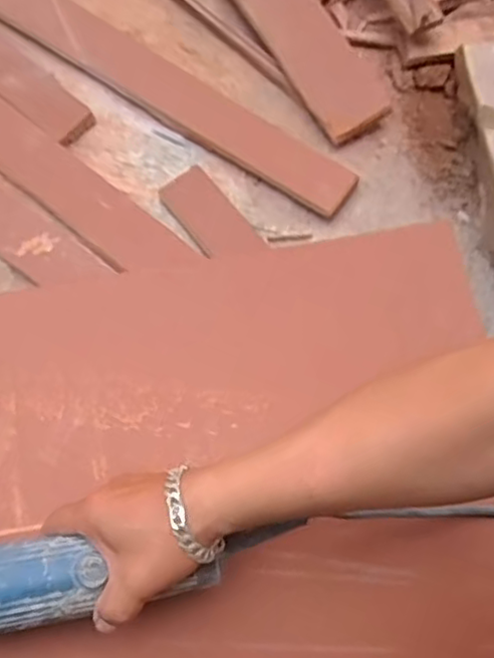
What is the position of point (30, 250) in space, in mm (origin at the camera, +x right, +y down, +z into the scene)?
(-205, -68, 650)

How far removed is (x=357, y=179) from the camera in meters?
0.687

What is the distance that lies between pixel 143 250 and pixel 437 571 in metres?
0.393

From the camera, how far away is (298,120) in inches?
28.47

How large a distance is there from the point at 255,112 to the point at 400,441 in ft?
1.586

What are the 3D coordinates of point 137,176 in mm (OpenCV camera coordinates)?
(-110, -147, 703)

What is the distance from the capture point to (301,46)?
2.405 ft

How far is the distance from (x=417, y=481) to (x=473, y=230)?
0.396 meters

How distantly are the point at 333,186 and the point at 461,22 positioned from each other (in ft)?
0.789

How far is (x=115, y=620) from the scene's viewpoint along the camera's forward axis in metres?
0.398

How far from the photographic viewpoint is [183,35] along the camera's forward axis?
766 millimetres

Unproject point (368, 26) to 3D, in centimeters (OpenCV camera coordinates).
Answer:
(13.3, -31.6, 76.8)

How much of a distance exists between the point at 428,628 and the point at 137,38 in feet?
2.165

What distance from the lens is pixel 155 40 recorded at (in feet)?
2.503

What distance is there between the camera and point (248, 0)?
0.762 m

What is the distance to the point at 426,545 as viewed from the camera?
1.659 ft

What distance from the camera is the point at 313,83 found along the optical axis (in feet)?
2.370
